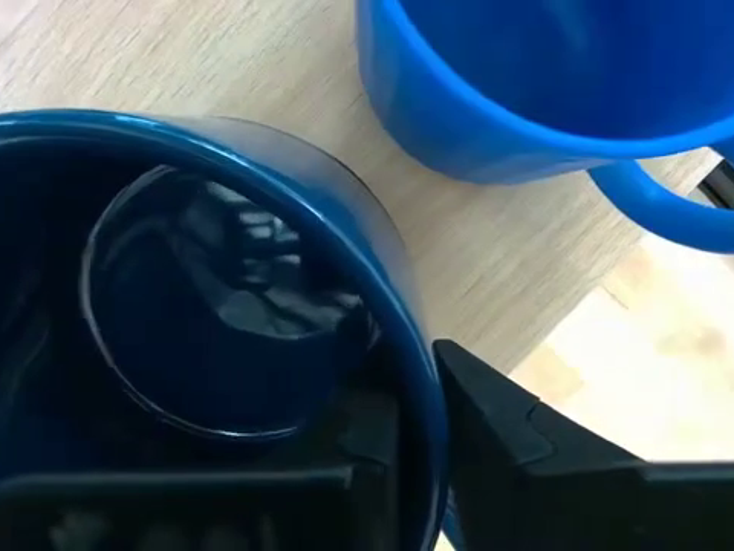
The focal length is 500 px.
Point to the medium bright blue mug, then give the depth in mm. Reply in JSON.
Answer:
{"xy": [584, 77], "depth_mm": 154}

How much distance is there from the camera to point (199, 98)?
0.553 feet

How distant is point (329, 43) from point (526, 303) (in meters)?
0.113

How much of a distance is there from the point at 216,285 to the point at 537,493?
0.110m

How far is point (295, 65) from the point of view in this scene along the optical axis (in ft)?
0.555

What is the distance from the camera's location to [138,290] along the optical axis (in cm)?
14.4

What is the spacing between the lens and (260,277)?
0.470 ft

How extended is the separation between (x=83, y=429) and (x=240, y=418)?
4.2 cm

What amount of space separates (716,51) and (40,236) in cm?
15.8

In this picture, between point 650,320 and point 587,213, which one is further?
point 650,320

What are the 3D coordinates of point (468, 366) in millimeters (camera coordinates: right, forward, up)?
(18, 89, -16)

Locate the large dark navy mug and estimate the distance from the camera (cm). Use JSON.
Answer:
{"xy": [156, 352], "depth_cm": 14.7}

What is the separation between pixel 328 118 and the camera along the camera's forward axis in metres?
0.171

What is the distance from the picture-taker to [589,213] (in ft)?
0.567

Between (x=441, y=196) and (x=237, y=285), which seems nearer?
(x=237, y=285)

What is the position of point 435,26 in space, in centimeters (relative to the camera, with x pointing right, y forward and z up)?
(2.3, 16.5, 8.3)

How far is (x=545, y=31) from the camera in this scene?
0.163m

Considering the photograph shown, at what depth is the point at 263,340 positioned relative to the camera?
0.147 metres

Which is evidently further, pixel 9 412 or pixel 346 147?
pixel 346 147
